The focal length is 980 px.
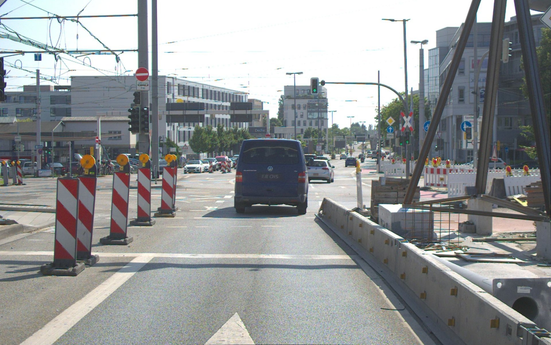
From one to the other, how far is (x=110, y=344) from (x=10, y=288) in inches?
139

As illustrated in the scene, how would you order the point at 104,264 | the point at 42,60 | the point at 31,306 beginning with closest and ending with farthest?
the point at 31,306 → the point at 104,264 → the point at 42,60

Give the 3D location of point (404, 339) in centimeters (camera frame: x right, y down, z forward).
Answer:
(110, 142, 825)

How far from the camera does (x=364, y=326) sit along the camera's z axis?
8740mm

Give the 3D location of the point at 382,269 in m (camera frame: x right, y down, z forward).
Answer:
(1.44, 1.31, 12.94)

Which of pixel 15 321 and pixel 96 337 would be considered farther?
pixel 15 321

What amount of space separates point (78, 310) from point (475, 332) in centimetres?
412

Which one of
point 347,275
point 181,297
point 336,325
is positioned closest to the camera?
point 336,325

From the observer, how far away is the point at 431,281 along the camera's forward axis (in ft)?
30.9

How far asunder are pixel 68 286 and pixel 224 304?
2.40 meters

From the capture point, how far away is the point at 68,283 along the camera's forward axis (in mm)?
11982

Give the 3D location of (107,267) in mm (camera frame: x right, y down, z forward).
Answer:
(-2232, 1310, 13173)

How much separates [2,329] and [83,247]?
405 centimetres

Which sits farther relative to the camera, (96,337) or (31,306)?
(31,306)

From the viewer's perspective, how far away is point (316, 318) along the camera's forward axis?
30.1ft

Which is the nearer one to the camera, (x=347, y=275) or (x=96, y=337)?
(x=96, y=337)

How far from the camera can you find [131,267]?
13.0 metres

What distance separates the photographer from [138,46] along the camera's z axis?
41887 millimetres

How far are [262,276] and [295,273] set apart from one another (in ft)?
1.89

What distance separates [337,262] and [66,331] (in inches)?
242

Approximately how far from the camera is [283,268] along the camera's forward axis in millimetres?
13322

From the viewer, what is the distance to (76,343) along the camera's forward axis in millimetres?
7928

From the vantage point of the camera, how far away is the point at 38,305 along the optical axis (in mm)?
9814
